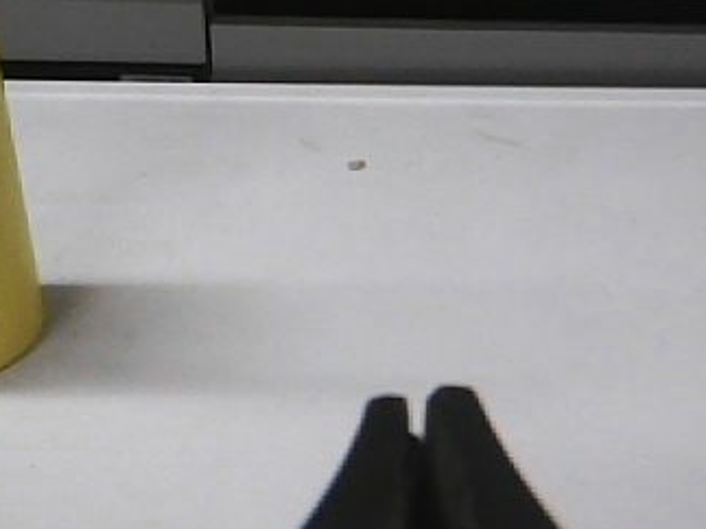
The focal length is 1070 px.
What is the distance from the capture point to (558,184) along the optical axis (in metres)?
0.500

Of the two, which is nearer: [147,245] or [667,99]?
[147,245]

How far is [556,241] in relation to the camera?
459 millimetres

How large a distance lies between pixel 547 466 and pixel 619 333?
0.078 meters

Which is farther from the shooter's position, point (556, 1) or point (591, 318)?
point (556, 1)

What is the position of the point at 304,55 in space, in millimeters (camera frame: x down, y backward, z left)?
(-115, -591, 27)

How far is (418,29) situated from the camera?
0.580m

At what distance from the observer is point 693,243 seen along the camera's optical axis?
0.457m

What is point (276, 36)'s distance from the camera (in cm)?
58.5

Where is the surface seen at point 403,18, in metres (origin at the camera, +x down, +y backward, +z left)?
(-0.136, -0.585, -0.028)

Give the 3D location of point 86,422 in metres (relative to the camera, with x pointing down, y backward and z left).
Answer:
(0.052, -0.369, 0.088)

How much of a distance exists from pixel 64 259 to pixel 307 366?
0.122m

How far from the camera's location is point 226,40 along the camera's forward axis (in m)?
0.587

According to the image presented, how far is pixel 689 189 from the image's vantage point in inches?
19.51

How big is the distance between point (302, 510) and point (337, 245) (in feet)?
0.480

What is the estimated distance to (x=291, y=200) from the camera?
0.490 meters

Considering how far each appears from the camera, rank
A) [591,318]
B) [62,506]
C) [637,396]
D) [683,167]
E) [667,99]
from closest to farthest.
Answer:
1. [62,506]
2. [637,396]
3. [591,318]
4. [683,167]
5. [667,99]

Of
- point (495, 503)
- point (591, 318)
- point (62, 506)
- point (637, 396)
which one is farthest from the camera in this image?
point (591, 318)

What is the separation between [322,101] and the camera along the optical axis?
572 mm

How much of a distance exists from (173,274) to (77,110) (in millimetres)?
162

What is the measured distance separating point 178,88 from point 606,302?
0.276m

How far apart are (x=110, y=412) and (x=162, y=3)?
0.278 m

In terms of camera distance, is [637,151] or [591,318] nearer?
[591,318]
